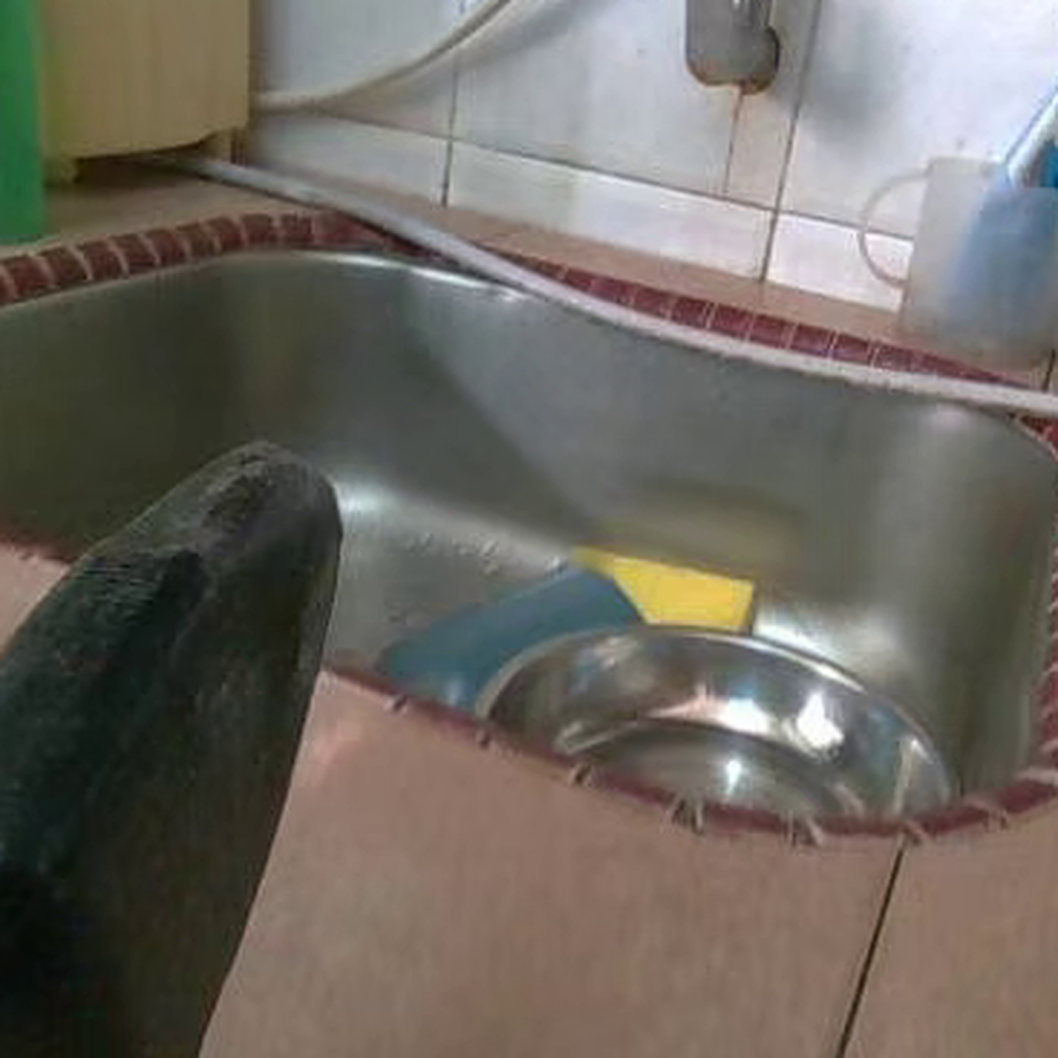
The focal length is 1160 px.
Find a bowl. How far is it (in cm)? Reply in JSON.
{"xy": [739, 722], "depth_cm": 38.5}
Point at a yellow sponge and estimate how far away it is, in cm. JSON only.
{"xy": [676, 595], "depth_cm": 51.7}
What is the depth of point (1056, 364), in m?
0.462
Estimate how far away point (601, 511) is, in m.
0.548
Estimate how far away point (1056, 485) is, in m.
0.410
